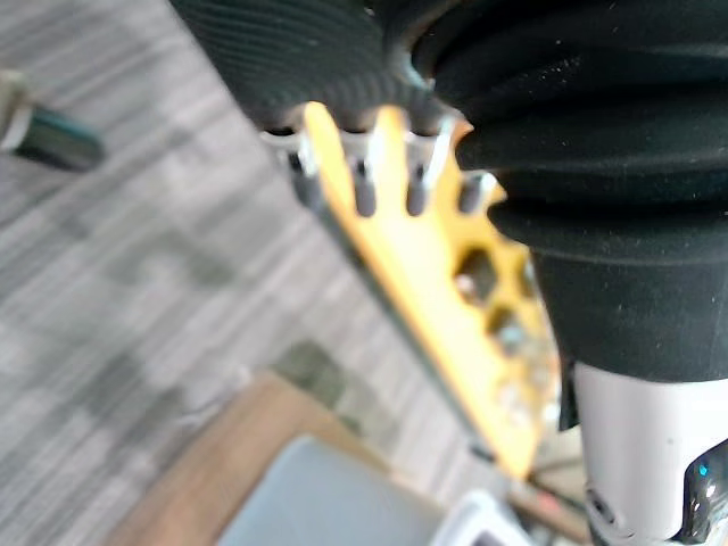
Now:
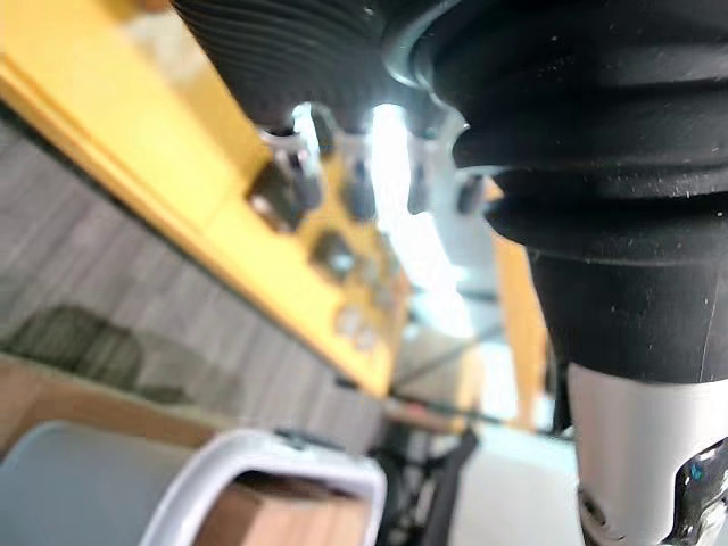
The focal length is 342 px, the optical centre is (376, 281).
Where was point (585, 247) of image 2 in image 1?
on the gripper
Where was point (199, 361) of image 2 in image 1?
[374, 401]
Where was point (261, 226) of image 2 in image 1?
[456, 299]
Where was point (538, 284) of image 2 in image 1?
on the gripper
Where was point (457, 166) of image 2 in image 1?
on the gripper
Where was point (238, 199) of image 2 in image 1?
[446, 276]
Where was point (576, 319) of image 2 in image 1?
on the gripper
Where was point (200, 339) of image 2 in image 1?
[378, 383]
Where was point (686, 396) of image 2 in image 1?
on the gripper
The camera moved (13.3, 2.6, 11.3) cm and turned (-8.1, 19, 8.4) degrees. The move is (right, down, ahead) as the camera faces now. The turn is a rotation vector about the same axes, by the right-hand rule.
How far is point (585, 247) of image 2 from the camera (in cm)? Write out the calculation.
Same point in image 1: it moves with the camera, so can't triangulate
Depth ~ 5.7 cm
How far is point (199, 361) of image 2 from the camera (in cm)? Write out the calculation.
Same point in image 1: (374, 401)
Lens distortion: small
With the camera's turn undone = (374, 401) rotated by (8.1, -19, -8.4) degrees = (273, 361)
Parallax in x = 273 - 199 = 74 px
Pixels from centre = 273 - 376 = -103 px
Depth = (focal length * move right - pixels from centre * move ahead) / parallax = (342 * 13.3 - (-103) * 11.3) / 74 = (4548.6 - (-1163.9)) / 74 = 5712.5 / 74 = 77.2 cm
